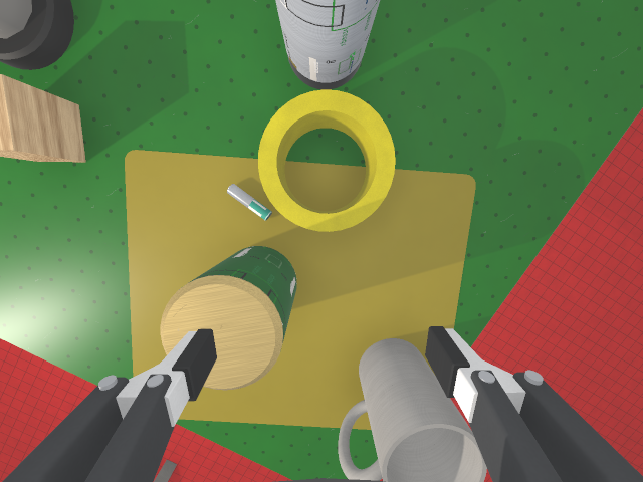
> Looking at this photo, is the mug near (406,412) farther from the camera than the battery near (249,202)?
no
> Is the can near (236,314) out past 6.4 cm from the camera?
yes
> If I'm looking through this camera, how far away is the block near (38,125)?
20.6 cm
